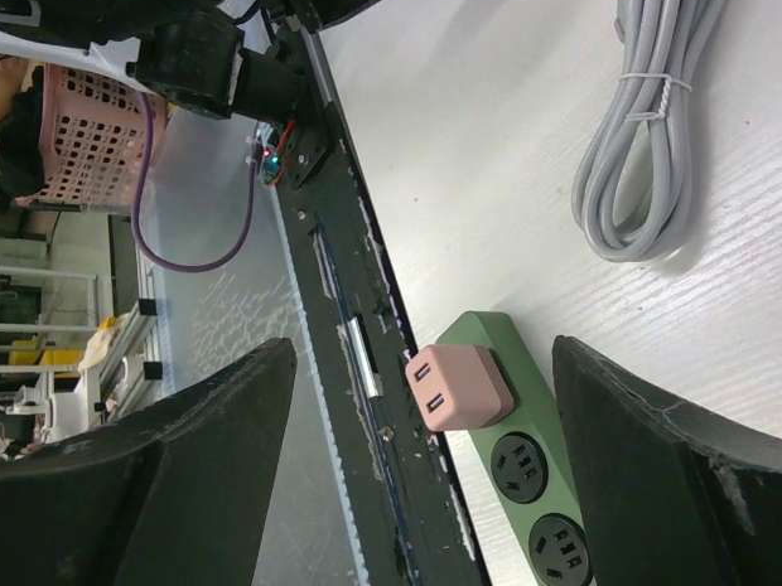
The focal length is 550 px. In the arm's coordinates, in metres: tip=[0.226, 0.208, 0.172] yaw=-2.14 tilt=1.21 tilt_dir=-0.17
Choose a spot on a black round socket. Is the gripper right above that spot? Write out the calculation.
Black round socket: pixel (520, 463)
Spot straight below the gripper: (670, 356)
Error right in the image ≈ -0.070 m
Error up in the image ≈ -0.054 m
Image right, in the arm's axes = (cos(yaw), sin(yaw)) = (cos(-2.14), sin(-2.14)) = (-0.539, -0.842)
Image up, in the arm's axes = (-sin(yaw), cos(yaw)) = (0.842, -0.539)
Move = error right × image right + error up × image up = -0.070 × (-0.539, -0.842) + (-0.054) × (0.842, -0.539) = (-0.008, 0.088) m
New position = tip + move = (0.226, 0.208) + (-0.008, 0.088) = (0.218, 0.296) m
Distance to move = √((-0.008)² + 0.088²) = 0.088 m
Lined up (within 0.02 m)? 0.088 ≥ 0.02, so no
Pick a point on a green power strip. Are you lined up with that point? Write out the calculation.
Green power strip: pixel (486, 330)
Spot straight below the gripper: (670, 356)
Error right in the image ≈ -0.093 m
Error up in the image ≈ 0.017 m
Image right, in the arm's axes = (cos(yaw), sin(yaw)) = (cos(-2.14), sin(-2.14)) = (-0.539, -0.842)
Image up, in the arm's axes = (-sin(yaw), cos(yaw)) = (0.842, -0.539)
Move = error right × image right + error up × image up = -0.093 × (-0.539, -0.842) + 0.017 × (0.842, -0.539) = (0.064, 0.069) m
New position = tip + move = (0.226, 0.208) + (0.064, 0.069) = (0.290, 0.277) m
Distance to move = √(0.064² + 0.069²) = 0.094 m
Lined up (within 0.02 m)? 0.094 ≥ 0.02, so no
